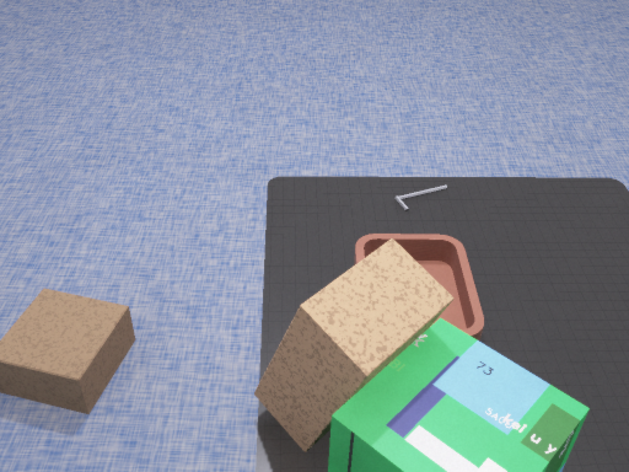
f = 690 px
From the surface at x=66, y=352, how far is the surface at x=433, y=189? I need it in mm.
326 millimeters

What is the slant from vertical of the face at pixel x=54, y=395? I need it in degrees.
0 degrees

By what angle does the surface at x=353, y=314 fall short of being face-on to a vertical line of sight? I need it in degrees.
20 degrees

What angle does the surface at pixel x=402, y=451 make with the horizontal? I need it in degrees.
0 degrees

